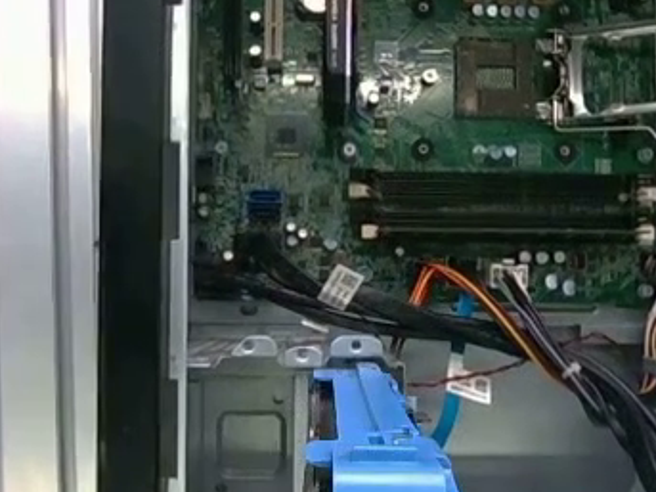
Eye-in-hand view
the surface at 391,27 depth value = 40.5 centimeters.
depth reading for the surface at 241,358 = 25.3 centimeters.
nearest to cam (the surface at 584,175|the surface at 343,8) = The surface at 343,8.
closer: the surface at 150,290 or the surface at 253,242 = The surface at 150,290.
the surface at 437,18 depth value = 40.5 centimeters.
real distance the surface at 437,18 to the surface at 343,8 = 9.1 centimeters.
